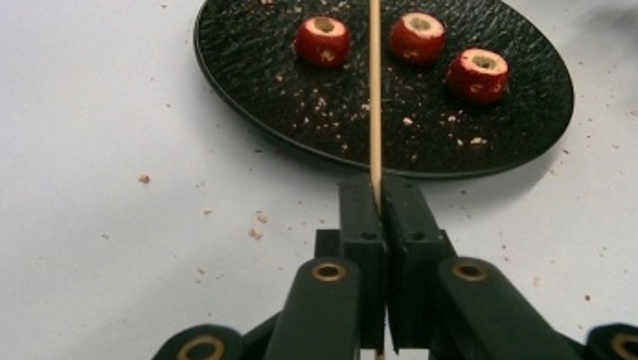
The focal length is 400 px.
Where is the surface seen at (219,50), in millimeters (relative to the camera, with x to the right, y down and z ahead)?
(-50, -65, 204)

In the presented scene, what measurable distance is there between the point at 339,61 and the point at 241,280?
13.0cm

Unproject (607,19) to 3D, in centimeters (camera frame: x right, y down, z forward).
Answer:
(24.2, -13.5, 32.4)

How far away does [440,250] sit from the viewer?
0.244ft

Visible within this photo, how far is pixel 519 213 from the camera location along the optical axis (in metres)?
0.181

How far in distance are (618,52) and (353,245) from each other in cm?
32.4

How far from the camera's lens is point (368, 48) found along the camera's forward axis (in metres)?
0.240

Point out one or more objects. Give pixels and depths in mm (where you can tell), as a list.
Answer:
- fruits (324,41): 210 mm
- skewer (374,76)
- plate (249,103): 177 mm

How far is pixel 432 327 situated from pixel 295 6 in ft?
0.750

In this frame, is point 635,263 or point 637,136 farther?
point 637,136

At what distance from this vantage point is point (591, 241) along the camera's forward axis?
174 mm

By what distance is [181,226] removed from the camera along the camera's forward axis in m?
0.160

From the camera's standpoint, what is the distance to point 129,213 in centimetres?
16.1

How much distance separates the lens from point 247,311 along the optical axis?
5.55 inches

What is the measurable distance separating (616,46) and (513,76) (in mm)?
139

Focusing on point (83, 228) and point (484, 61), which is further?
point (484, 61)

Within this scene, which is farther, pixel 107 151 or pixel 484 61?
pixel 484 61

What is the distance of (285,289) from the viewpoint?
147mm
